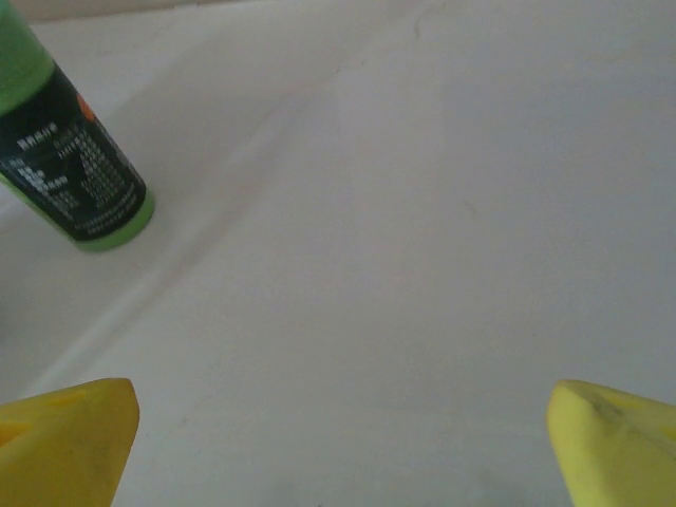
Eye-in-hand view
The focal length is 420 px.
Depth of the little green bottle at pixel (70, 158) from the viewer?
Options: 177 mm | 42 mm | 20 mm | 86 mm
177 mm
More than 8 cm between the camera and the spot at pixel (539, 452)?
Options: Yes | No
Yes
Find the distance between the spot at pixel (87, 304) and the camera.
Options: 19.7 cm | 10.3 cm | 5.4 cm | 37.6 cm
19.7 cm
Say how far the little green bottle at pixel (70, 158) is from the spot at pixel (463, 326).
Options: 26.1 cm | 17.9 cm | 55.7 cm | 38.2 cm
17.9 cm
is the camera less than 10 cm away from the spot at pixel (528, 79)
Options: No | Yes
No
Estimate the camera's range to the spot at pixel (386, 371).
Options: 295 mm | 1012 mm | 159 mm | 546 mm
159 mm
